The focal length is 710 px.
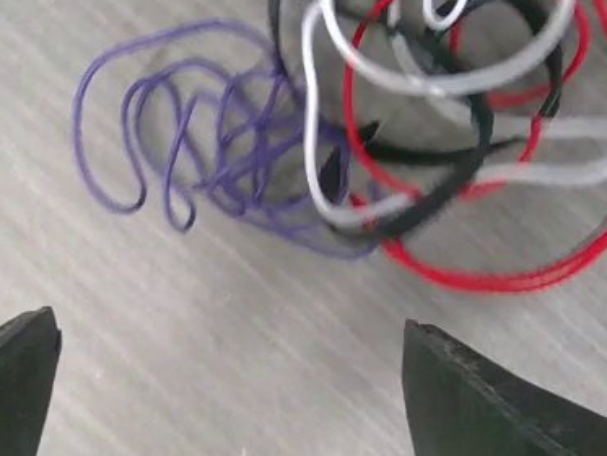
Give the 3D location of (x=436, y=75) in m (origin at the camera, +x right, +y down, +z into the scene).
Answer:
(0.035, -0.040, 0.192)

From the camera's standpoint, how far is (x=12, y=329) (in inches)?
4.97

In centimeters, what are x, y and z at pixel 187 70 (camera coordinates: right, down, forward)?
(-3.4, -4.6, 20.5)

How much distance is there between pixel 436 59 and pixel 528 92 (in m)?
0.025

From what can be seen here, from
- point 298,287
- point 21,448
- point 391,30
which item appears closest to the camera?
point 21,448

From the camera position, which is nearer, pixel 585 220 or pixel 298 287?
pixel 585 220

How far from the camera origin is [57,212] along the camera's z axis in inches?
8.82

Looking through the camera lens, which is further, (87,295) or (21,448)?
(87,295)

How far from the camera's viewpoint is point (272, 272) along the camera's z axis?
0.703ft

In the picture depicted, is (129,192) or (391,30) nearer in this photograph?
(391,30)

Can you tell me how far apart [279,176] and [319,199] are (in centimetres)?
1.4

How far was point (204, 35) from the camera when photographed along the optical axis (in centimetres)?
20.2

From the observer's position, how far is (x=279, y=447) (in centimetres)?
22.8

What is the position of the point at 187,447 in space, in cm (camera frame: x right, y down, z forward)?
(-4.0, 7.5, 23.5)

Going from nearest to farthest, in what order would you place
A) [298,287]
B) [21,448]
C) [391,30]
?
[21,448] < [391,30] < [298,287]

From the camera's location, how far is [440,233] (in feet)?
0.661

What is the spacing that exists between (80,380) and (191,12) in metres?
0.128

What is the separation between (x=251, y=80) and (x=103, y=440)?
136 millimetres

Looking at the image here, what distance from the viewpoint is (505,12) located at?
0.609ft

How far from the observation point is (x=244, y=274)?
21.6cm

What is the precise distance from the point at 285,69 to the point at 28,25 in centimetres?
8.2

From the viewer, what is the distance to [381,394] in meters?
0.216
